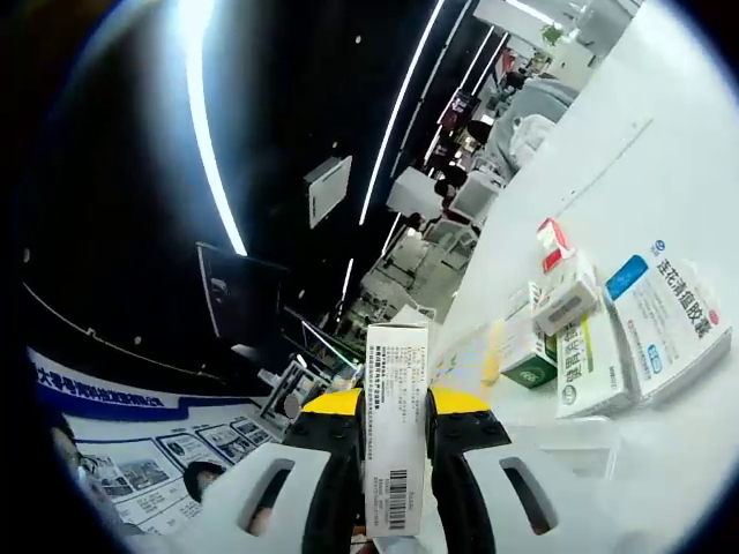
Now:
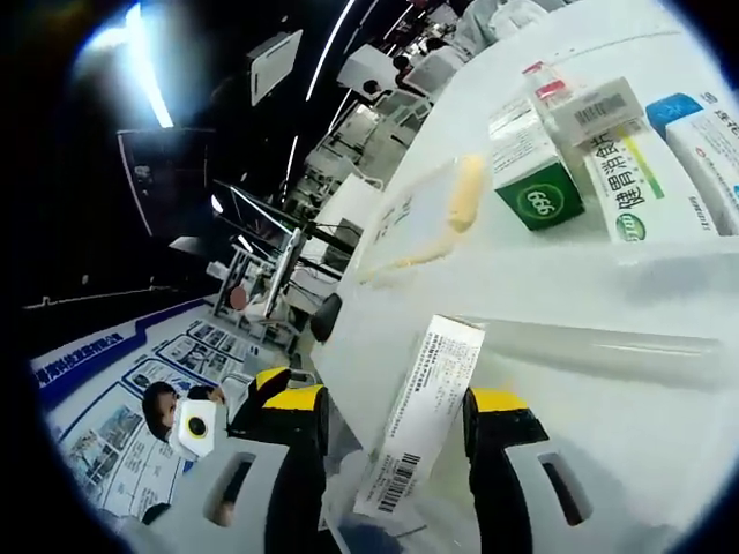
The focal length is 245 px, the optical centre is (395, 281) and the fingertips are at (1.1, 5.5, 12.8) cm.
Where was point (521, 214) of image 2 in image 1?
[519, 382]
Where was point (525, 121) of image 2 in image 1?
[524, 314]
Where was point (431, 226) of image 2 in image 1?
[469, 382]
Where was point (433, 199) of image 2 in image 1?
[471, 358]
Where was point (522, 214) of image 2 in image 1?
[519, 382]
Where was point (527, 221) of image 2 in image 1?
[523, 384]
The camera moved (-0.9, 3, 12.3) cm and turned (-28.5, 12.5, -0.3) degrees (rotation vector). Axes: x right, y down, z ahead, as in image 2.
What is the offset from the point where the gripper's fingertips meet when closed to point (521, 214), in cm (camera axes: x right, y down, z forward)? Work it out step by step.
Match in image 1: (519, 382)
Lens distortion: too large to triangulate
Depth ≈ 14.7 cm
Right of the camera ≈ 8.6 cm
Down from the camera ≈ -4.6 cm
From the fingertips = (right, down, depth) - fingertips = (8.6, -4.6, 14.7) - (1.1, 5.5, 12.8) = (7.5, -10.1, 1.9) cm
Between the fingers? no
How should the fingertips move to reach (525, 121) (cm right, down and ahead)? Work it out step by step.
Match in image 1: (524, 314)
Lens distortion: too large to triangulate
Depth ≈ 13.7 cm
Right of the camera ≈ 9.9 cm
Down from the camera ≈ -12.1 cm
From the fingertips = (right, down, depth) - fingertips = (9.9, -12.1, 13.7) - (1.1, 5.5, 12.8) = (8.8, -17.6, 0.9) cm
Between the fingers? no
